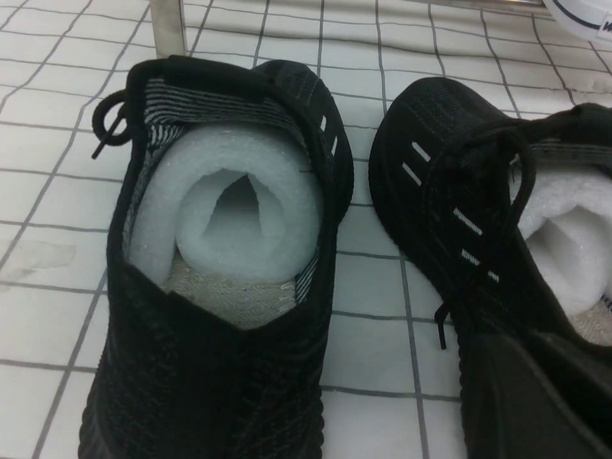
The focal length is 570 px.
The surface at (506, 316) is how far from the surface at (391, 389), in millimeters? 60
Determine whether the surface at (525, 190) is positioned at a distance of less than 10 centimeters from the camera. no
